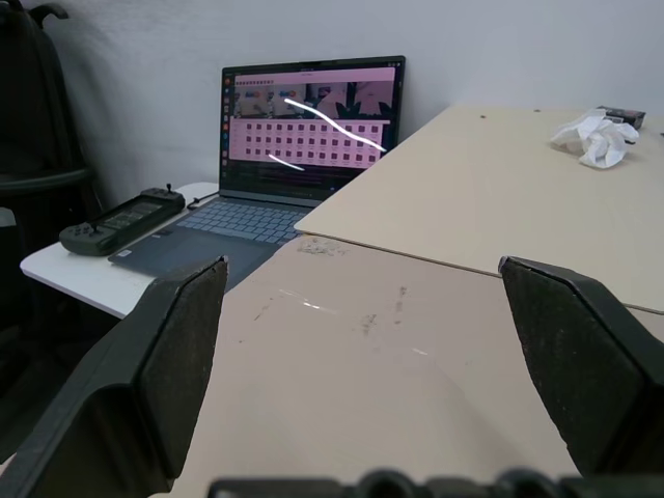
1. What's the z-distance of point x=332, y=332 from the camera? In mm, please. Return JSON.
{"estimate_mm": 202}
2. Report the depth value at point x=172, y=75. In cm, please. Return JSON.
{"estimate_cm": 81.8}
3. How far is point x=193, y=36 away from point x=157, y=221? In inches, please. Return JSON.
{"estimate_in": 15.2}
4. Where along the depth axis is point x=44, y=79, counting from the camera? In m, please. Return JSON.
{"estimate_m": 0.876}
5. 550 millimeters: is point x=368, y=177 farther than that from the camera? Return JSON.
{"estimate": false}
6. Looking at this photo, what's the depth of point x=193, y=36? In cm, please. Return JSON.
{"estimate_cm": 76.7}
